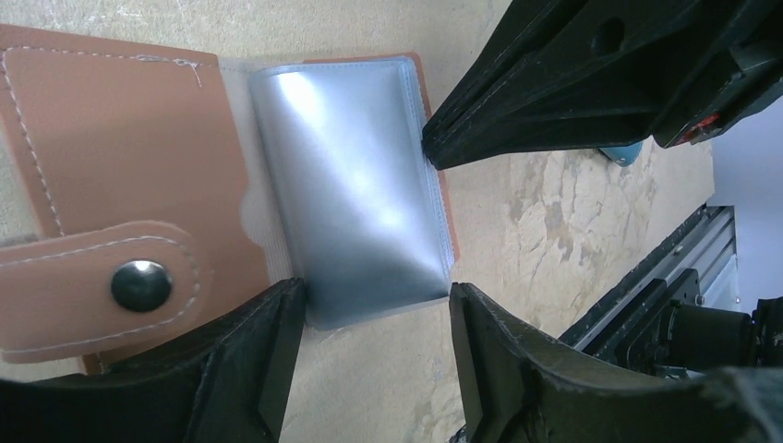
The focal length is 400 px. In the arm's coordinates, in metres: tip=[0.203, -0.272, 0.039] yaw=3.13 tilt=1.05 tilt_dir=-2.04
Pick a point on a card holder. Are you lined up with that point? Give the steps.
Card holder: pixel (119, 157)
Where the gripper would land if lowered vertically: (374, 289)
Gap right in the image ≈ -0.080 m
Gap up in the image ≈ 0.043 m
Image right, in the arm's axes = (cos(yaw), sin(yaw)) = (cos(3.13), sin(3.13)) = (-1.000, 0.012)
Image up, in the arm's axes = (-sin(yaw), cos(yaw)) = (-0.012, -1.000)
Move = gap right · image right + gap up · image up = -0.080 · (-1.000, 0.012) + 0.043 · (-0.012, -1.000) = (0.079, -0.044) m
New position = tip + move = (0.203, -0.272) + (0.079, -0.044) = (0.282, -0.316) m
Distance to move = √(0.079² + (-0.044)²) = 0.090 m
Lined up (within 0.02 m)? 0.090 ≥ 0.02, so no
